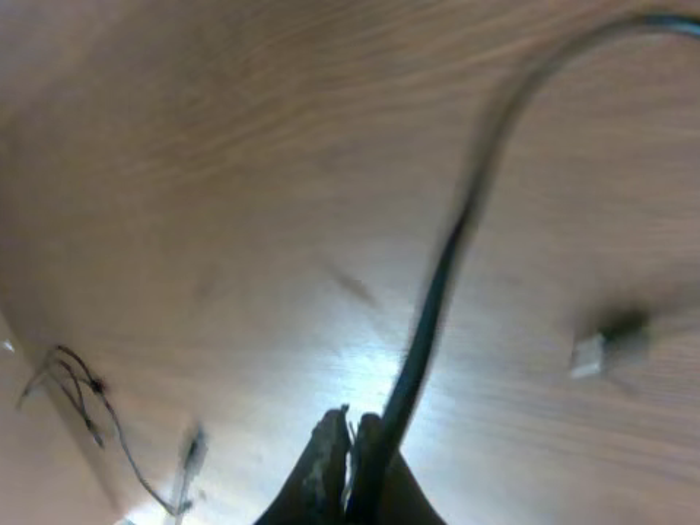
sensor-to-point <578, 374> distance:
20.6 cm
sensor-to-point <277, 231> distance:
28.6 cm
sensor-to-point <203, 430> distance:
48.4 cm
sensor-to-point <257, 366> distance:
36.7 cm
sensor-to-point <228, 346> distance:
38.0 cm
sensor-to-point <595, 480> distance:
22.3 cm
